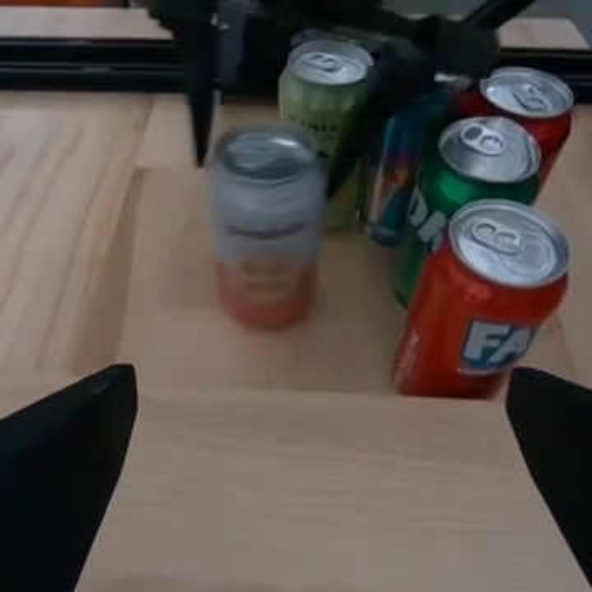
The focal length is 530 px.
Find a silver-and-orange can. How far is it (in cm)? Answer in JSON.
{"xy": [267, 231], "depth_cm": 28.9}
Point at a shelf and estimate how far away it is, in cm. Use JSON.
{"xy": [326, 477], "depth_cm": 25.3}
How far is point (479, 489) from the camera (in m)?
0.25
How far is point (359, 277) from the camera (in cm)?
38.4
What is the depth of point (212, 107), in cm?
27.3
